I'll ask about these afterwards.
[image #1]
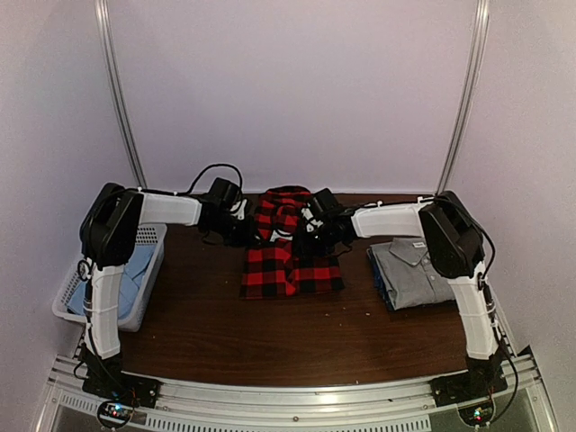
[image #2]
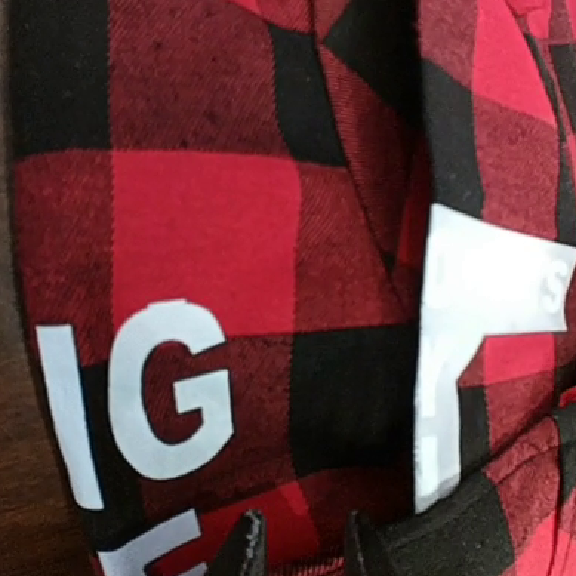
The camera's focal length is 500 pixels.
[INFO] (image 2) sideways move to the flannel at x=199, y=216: 2 cm left.
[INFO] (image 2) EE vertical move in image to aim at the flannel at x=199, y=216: Up.
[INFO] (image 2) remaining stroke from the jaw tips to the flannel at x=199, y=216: 3 cm.
